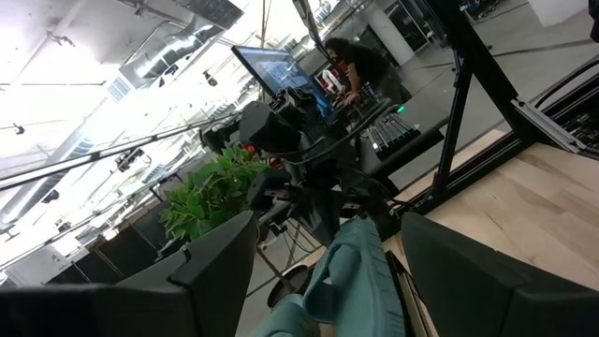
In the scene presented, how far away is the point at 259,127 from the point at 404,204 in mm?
481

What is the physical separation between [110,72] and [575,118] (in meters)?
4.26

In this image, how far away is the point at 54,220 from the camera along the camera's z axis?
4410 mm

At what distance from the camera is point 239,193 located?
0.59 meters

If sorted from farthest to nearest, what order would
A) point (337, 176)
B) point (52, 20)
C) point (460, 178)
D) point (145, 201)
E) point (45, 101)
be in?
point (145, 201), point (45, 101), point (52, 20), point (460, 178), point (337, 176)

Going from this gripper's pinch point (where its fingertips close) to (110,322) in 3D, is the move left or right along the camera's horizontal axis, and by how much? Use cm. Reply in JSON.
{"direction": "left", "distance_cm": 3.3}

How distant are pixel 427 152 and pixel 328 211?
0.69m

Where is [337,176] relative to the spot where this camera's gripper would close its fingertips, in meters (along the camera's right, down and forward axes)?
(0.040, -0.012, 0.322)

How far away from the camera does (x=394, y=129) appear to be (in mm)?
1138

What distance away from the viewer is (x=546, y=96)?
71.1 cm

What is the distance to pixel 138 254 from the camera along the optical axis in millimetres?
4685

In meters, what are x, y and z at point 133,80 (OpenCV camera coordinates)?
(-2.121, -1.135, 3.778)

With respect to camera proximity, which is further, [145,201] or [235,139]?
[145,201]

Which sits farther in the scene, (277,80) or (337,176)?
(277,80)

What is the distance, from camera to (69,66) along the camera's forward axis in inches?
121.87

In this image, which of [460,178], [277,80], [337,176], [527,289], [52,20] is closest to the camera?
[527,289]

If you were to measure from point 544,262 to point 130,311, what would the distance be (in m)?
0.52

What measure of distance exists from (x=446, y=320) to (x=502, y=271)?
0.02 meters

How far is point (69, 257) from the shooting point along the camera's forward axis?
14.587 ft

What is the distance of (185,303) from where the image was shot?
5.4 cm

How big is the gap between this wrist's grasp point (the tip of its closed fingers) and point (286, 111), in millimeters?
391

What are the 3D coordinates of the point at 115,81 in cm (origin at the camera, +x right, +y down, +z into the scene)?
(-228.9, -109.7, 368.4)

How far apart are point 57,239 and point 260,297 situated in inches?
135.22

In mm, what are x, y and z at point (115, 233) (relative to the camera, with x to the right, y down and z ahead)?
(-2879, 959, 4638)

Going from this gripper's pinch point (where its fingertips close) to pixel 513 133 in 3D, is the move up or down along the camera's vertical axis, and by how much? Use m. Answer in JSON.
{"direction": "up", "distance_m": 0.102}

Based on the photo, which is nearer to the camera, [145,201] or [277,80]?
[277,80]

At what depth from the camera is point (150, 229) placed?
184.86 inches
